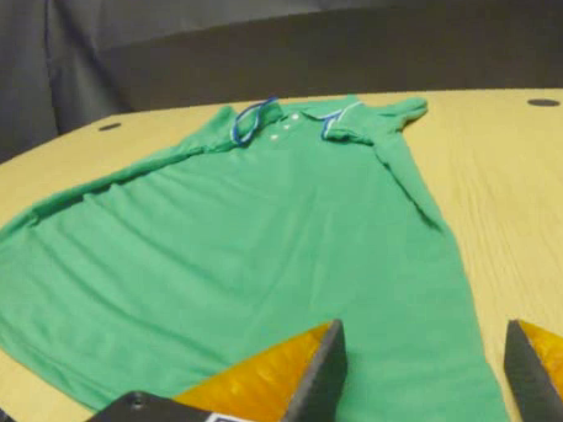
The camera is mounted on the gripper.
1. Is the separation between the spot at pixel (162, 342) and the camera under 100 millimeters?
No
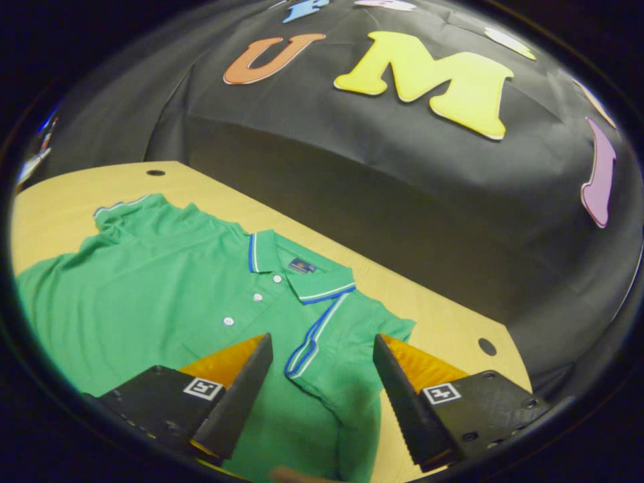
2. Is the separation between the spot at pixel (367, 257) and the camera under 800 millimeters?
Yes
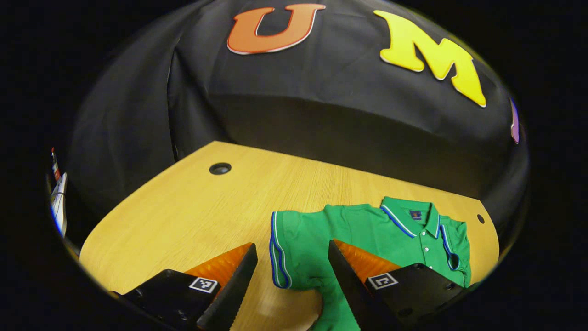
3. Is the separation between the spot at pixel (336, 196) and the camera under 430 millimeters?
Yes
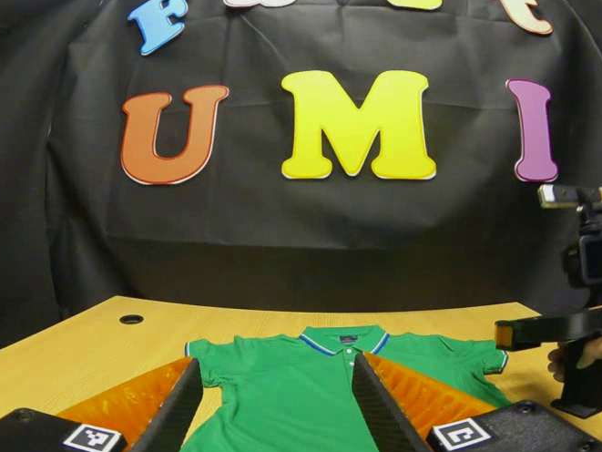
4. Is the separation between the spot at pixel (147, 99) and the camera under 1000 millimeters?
Yes
